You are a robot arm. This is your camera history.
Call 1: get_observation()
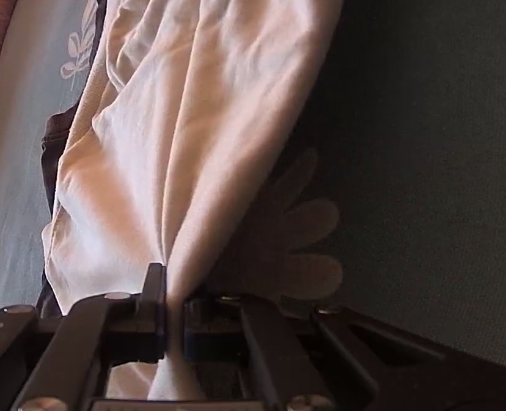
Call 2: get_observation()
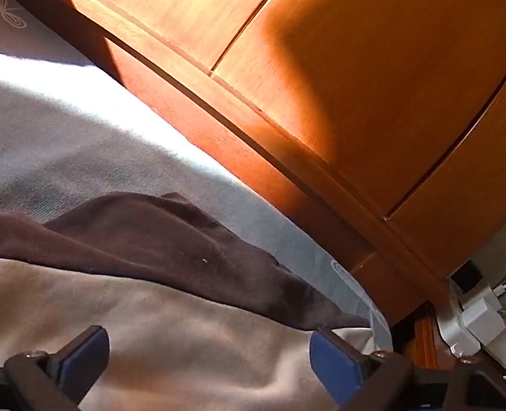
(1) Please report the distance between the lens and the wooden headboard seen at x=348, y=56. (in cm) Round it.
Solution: ~40 centimetres
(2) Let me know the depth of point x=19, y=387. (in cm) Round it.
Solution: ~7 centimetres
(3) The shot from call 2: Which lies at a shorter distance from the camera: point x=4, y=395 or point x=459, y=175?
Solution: Point x=4, y=395
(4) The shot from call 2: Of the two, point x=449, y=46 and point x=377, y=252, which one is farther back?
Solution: Point x=377, y=252
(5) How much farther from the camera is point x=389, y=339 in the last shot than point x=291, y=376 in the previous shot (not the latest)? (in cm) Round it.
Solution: 34 centimetres
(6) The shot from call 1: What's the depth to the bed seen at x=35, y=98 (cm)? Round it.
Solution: ~48 centimetres
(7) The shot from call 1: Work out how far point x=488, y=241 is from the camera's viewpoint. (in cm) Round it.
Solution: ~13 centimetres
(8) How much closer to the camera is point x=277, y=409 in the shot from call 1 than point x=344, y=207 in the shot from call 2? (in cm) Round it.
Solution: 36 centimetres
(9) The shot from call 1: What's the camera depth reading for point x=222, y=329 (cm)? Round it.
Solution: ~10 centimetres
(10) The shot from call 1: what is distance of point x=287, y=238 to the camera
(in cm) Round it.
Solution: ~18 centimetres
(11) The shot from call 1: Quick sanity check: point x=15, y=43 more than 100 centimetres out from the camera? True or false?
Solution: False
